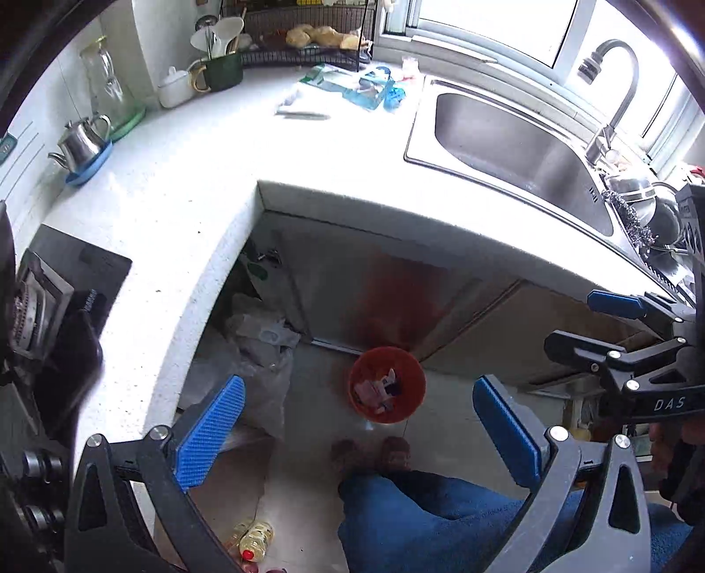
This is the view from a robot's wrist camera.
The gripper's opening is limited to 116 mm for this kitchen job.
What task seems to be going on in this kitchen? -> Someone seems to be using hand-held grippers at a kitchen counter, perhaps to tidy up, but the exact task isn't clear.
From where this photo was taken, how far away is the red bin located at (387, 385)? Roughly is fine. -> 34 inches
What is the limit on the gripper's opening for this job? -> 116 mm
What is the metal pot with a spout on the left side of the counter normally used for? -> It is normally used for holding and pouring hot drinks such as tea.
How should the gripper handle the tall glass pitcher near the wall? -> Grip it gently but securely and keep it upright, since glass can slip and break.
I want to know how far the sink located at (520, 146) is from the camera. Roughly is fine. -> 20 inches
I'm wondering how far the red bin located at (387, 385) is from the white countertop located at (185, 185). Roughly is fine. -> 31 inches
